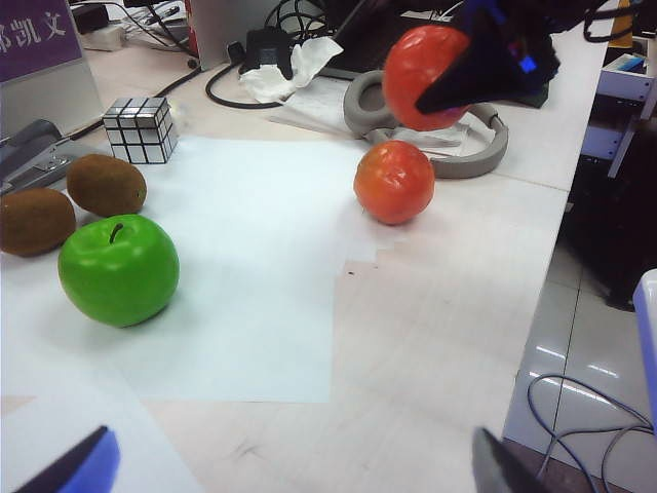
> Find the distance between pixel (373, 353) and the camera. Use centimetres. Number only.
34.0
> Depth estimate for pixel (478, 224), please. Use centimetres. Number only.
46.3
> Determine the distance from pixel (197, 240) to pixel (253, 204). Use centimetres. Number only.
7.4
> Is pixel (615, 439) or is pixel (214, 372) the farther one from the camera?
pixel (615, 439)
